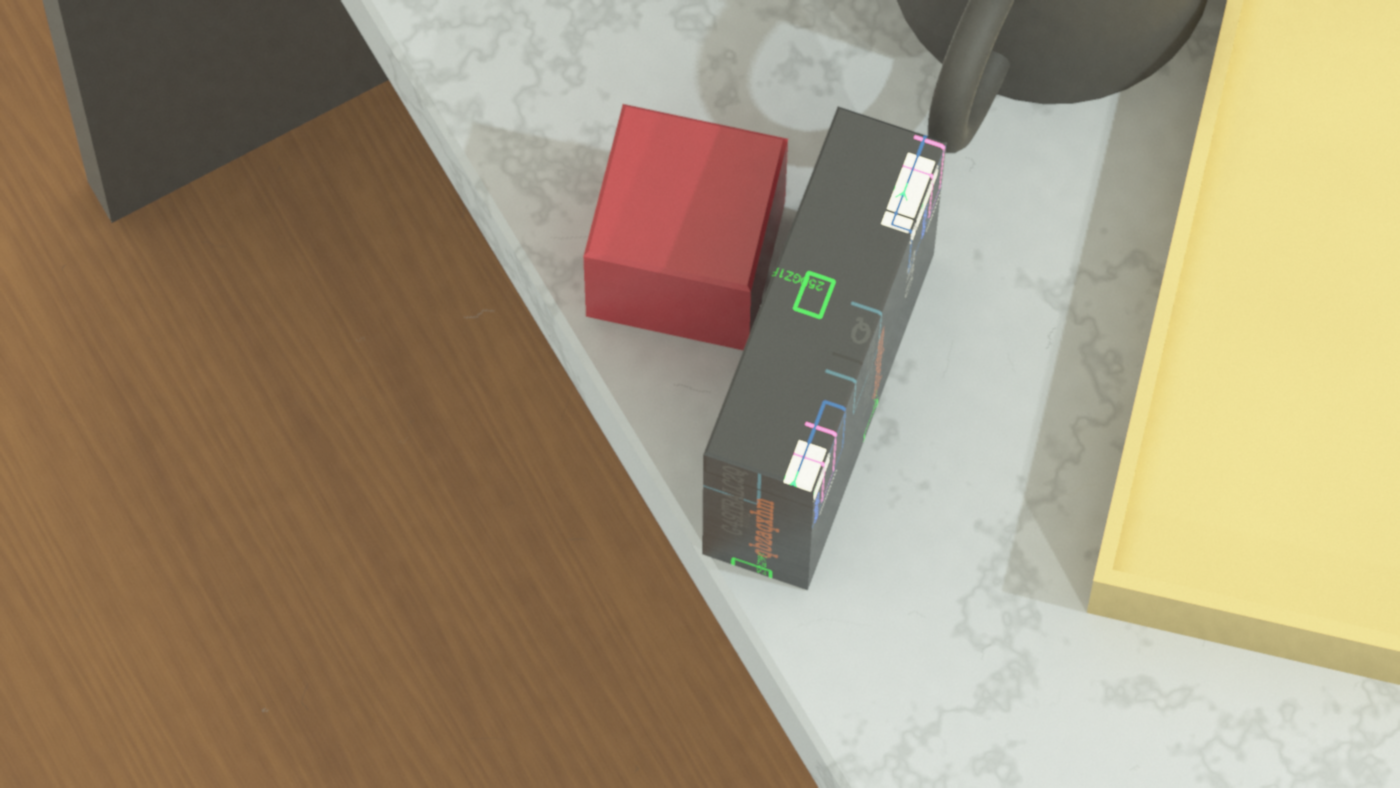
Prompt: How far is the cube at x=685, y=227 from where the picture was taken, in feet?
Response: 4.6

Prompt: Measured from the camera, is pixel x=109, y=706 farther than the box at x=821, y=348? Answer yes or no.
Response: yes

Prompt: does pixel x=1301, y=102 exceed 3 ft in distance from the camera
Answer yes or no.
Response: yes

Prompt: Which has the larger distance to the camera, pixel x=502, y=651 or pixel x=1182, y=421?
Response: pixel x=502, y=651

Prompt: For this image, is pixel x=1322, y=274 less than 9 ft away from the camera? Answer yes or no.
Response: yes

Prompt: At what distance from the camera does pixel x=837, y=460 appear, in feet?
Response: 4.5

